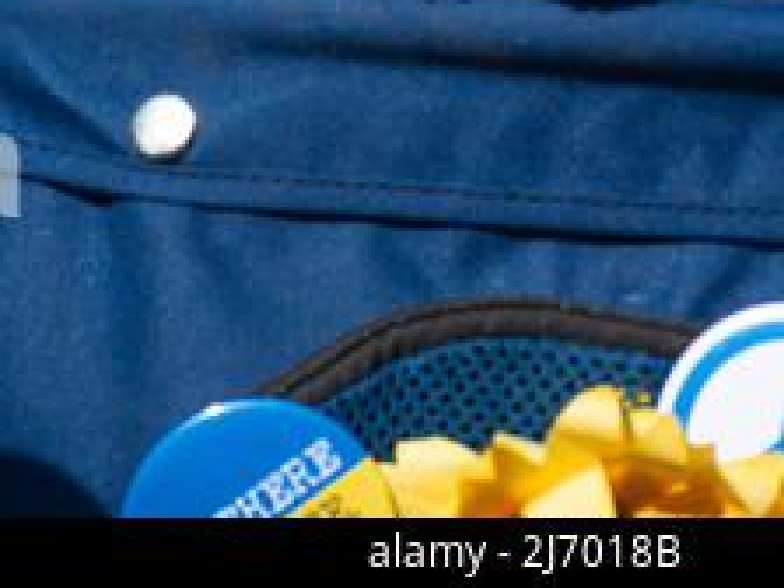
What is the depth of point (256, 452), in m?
1.768
